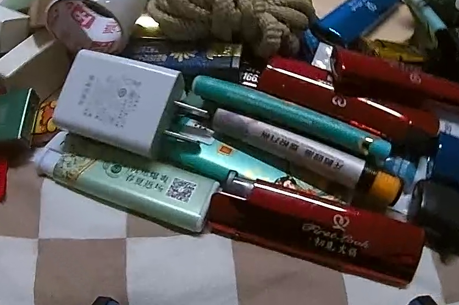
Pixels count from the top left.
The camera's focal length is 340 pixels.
### Would you mind estimating how wide the red case is in m? Just the number.
0.023

